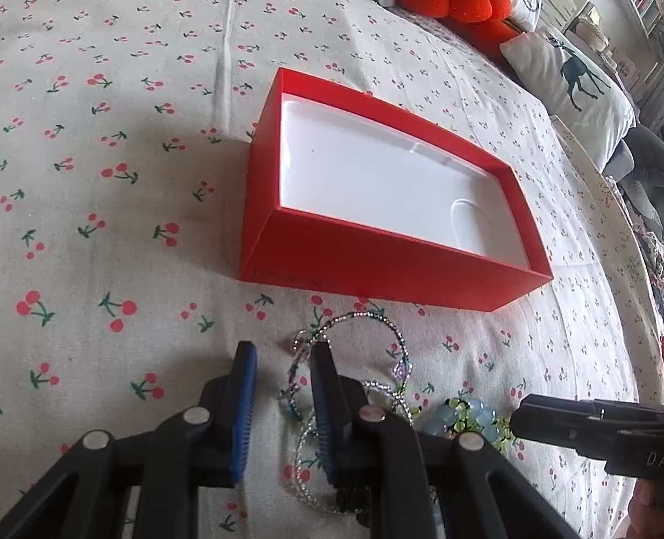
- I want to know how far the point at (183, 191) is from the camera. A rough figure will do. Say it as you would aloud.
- Fourteen centimetres.
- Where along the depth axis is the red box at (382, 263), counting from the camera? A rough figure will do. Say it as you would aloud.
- Fourteen centimetres.
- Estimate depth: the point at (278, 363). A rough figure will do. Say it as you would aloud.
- Thirteen centimetres.
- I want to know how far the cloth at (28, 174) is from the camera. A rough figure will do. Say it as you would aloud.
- Ten centimetres.
